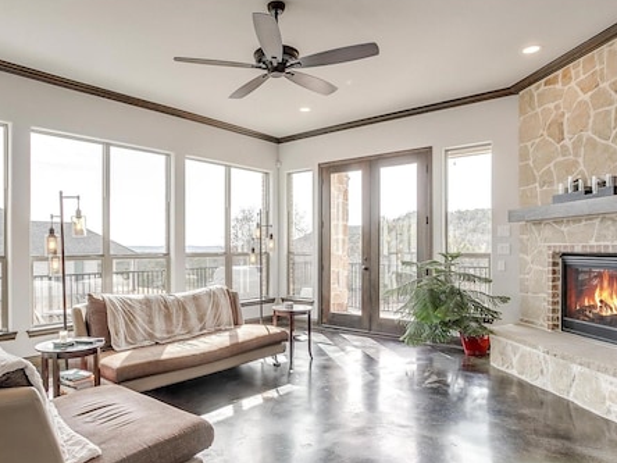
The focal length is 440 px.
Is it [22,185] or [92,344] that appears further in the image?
[22,185]

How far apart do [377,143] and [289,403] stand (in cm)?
409

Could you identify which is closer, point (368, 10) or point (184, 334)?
point (368, 10)

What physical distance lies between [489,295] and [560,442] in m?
2.43

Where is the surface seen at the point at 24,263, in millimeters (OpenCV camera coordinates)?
(-2923, 326, 4246)

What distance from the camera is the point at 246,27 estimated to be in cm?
365

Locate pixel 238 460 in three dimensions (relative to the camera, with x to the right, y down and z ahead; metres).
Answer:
(-0.43, 1.41, 2.62)

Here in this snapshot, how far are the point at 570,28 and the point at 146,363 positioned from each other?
4.52 metres

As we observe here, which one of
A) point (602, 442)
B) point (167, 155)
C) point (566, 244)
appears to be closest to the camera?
point (602, 442)

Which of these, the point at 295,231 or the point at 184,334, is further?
the point at 295,231

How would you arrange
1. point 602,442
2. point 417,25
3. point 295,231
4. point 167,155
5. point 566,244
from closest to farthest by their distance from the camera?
point 602,442 < point 417,25 < point 566,244 < point 167,155 < point 295,231

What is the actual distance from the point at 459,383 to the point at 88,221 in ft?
14.3

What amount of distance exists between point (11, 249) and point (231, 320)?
94.5 inches

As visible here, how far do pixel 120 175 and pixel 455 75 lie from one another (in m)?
4.03

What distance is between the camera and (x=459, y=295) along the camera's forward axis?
17.0ft

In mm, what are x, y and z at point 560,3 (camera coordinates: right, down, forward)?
(1865, -1696, 3627)

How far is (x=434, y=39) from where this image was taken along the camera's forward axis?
13.4ft

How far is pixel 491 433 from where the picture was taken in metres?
3.17

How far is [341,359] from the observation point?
5.07 m

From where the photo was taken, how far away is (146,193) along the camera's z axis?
5634mm

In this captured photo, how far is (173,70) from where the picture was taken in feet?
14.8

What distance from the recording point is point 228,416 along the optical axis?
332 centimetres

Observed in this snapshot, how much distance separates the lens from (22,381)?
1.56 metres
